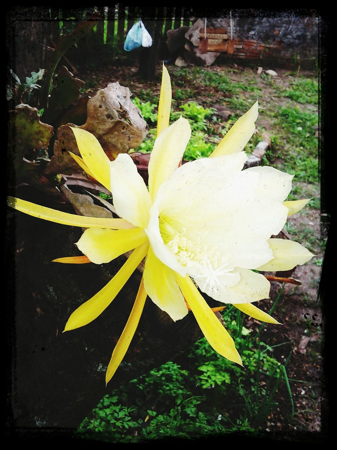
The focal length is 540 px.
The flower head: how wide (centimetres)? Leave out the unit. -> 19.0
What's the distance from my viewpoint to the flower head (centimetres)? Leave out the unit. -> 34.6
